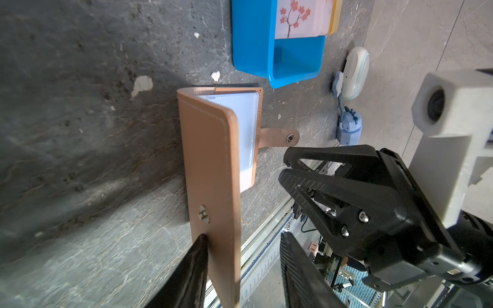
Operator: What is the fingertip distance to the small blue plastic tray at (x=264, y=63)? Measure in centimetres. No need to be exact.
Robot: 10 cm.
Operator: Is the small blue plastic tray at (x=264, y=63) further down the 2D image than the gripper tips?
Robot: No.
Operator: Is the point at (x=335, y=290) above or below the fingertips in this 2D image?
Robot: Below.
